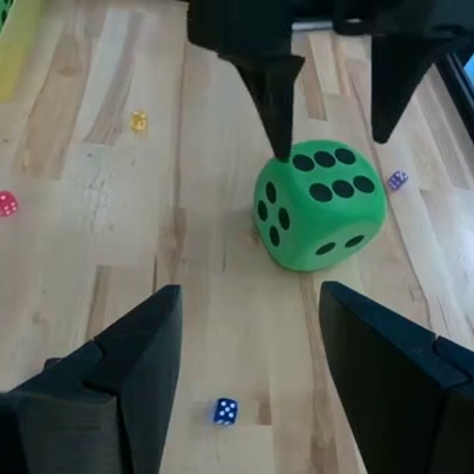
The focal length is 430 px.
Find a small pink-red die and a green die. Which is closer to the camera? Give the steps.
Small pink-red die: at (5, 203), depth ≈ 33.4 cm
Green die: at (319, 195), depth ≈ 30.2 cm
Comparison: 30.2 < 33.4
Closer: green die
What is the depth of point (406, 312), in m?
0.356
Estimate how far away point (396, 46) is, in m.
0.280
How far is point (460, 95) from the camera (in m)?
0.538
